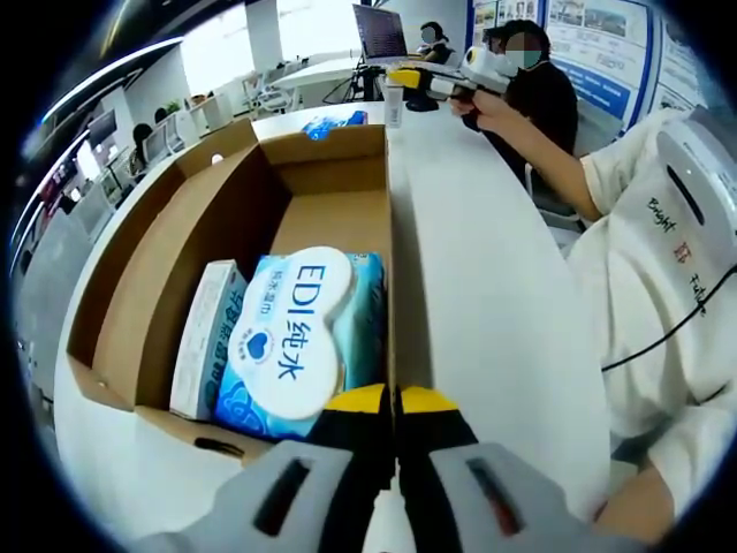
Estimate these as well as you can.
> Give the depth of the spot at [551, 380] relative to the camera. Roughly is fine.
16 cm
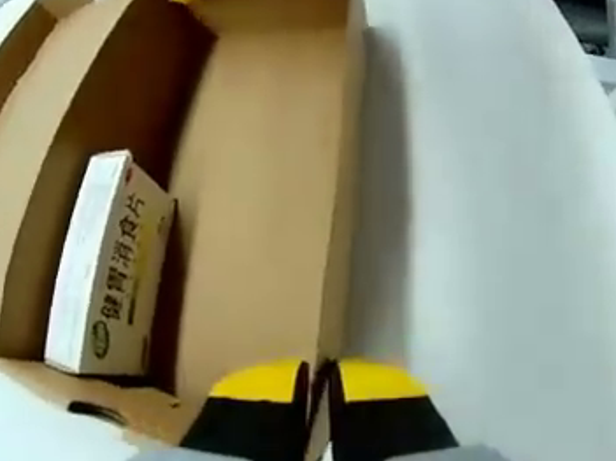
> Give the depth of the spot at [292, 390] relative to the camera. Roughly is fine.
9 cm
